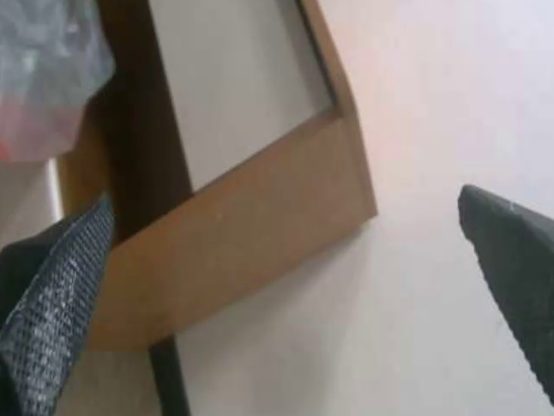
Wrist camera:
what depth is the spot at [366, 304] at 66.5 cm
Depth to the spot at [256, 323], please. 71.2 cm
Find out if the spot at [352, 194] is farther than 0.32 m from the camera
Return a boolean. True
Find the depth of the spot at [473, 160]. 65.1 cm
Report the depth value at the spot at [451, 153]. 66.2 cm
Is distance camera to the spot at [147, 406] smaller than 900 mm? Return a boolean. True
